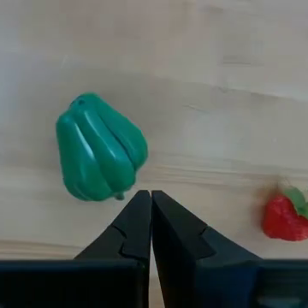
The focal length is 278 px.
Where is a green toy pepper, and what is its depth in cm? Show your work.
Location: (100, 160)
Edges: (56, 122), (133, 182)
Apparent size = sqrt((133 - 56)**2 + (182 - 122)**2) = 98 px
Physical size ~ 4.8 cm
Depth = focal length * physical size / apparent size = 278 * 4.8 / 98 = 13.6 cm
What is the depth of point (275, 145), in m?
0.19
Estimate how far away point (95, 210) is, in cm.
18.1
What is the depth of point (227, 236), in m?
0.20
